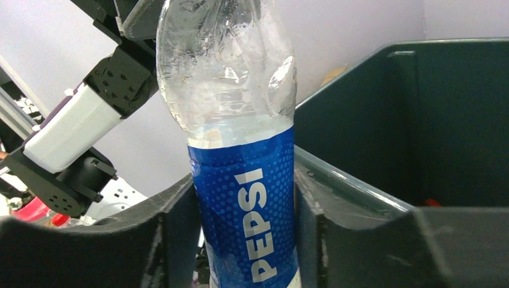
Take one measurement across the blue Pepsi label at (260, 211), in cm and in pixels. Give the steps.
Physical size ≈ 4.2 cm
Opposite edges: (202, 222), (294, 206)
Apparent size = sqrt((294 - 202)^2 + (222 - 206)^2) = 93 px
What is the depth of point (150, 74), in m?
0.254
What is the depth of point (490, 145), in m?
0.361
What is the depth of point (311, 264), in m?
0.095
